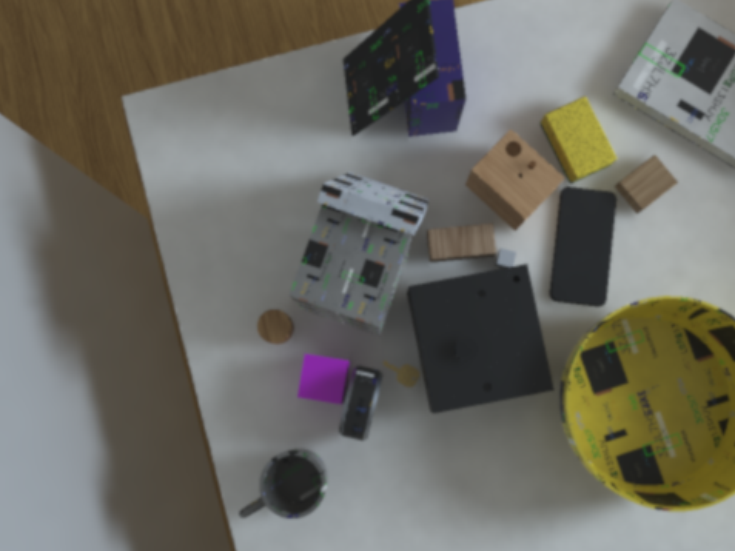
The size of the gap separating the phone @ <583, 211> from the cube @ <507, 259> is 4.8 cm.
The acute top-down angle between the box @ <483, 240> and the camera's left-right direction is 5°.
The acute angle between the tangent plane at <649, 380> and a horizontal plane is 0°.
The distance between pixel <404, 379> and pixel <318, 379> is 11.3 cm.
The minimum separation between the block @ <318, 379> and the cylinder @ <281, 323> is 3.0 cm.
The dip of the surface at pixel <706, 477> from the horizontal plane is 77°.
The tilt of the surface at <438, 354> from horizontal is 0°.
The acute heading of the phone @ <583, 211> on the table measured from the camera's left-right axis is 83°.
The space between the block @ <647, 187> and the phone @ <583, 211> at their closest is 0.8 cm.
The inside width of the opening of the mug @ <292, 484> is 6.5 cm.
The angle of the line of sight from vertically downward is 8°.
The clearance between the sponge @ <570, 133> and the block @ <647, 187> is 2.4 cm.
